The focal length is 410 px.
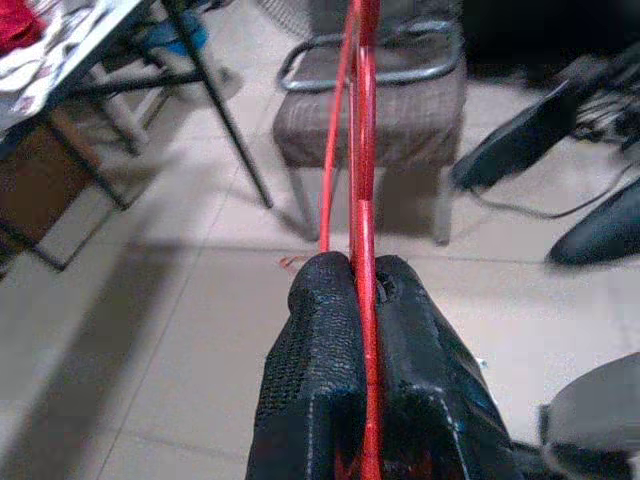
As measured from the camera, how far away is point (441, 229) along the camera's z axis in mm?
1092

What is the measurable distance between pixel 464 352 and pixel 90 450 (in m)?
1.163

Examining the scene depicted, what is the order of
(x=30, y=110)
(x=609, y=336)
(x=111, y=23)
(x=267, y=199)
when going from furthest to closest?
(x=267, y=199) > (x=609, y=336) > (x=111, y=23) > (x=30, y=110)

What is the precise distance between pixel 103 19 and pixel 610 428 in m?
0.942

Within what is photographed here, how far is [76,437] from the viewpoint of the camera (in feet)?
3.220

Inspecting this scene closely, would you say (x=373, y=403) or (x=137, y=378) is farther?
(x=137, y=378)

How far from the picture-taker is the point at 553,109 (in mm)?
201

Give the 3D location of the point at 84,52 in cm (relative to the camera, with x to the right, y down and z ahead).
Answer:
(-37.7, -30.0, 63.0)

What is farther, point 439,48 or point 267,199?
point 267,199

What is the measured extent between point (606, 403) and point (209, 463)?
0.786 metres

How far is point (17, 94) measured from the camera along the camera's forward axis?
51.8 cm

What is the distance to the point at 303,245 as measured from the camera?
1203 millimetres

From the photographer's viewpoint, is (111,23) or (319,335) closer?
(319,335)

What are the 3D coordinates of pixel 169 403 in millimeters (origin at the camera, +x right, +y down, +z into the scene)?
(-379, 393, 987)

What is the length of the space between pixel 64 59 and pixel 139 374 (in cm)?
76.8

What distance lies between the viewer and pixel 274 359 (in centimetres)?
6.6

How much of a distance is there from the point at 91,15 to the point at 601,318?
1222 millimetres

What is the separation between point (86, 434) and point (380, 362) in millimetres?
1178

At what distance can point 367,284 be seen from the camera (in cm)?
7.3

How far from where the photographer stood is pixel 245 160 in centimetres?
116.9

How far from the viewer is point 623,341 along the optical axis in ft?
2.906

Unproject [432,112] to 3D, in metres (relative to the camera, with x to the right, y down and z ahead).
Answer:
(0.224, -0.270, 0.837)

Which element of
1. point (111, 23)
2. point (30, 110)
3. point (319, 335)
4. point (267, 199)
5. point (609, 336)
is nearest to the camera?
point (319, 335)
